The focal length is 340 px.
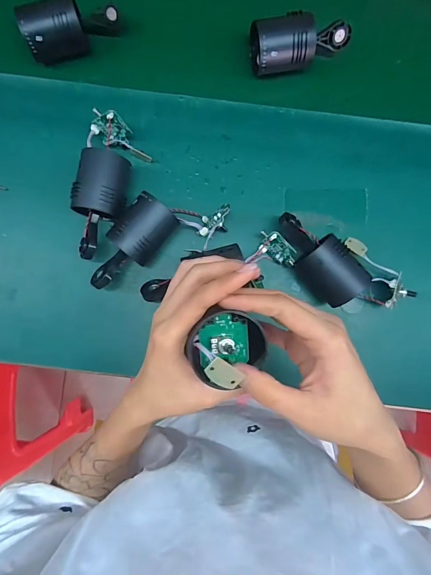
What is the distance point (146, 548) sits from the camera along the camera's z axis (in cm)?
22.1

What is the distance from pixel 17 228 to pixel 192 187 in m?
0.217

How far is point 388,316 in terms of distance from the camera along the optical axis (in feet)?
1.366

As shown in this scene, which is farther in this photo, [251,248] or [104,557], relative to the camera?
[251,248]

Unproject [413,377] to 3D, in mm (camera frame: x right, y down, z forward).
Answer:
(235, 107, 415)

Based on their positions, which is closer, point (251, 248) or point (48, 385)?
point (251, 248)

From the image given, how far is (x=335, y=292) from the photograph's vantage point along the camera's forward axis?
1.233ft

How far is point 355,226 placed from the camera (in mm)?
423

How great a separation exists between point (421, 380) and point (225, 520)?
30.1cm

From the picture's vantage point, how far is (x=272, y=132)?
42.1cm

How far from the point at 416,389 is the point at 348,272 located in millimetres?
179

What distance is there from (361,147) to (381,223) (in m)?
0.097

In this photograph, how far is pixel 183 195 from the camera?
41.4 cm

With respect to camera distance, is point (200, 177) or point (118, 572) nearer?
point (118, 572)

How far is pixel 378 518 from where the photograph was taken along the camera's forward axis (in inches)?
10.15

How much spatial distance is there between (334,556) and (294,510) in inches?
1.43

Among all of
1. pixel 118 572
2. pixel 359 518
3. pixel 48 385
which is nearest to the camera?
pixel 118 572

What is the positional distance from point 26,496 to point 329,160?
19.49 inches

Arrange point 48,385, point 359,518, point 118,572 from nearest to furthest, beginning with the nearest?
point 118,572
point 359,518
point 48,385

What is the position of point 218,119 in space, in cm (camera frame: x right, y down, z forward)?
(0.3, -20.8, 42.3)

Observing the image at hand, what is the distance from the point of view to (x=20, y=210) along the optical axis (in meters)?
0.409

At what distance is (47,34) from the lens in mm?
384

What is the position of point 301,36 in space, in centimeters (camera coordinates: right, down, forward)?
(9.6, -28.2, 38.5)
